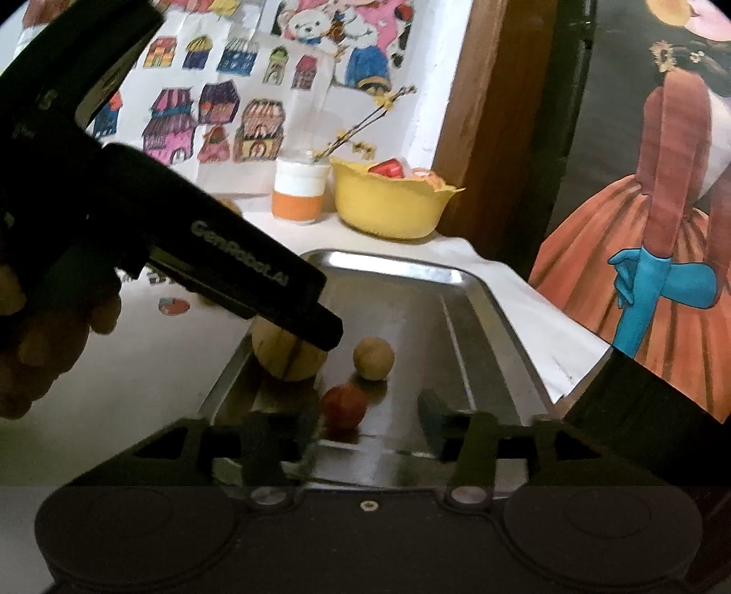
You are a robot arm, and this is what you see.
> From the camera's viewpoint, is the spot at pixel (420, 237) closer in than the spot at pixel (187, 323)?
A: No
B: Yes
A
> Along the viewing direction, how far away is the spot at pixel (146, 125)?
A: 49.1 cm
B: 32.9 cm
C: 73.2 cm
B
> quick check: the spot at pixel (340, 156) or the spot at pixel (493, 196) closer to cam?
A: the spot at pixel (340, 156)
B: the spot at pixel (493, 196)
A
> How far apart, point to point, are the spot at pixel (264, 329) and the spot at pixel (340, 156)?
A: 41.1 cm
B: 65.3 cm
A
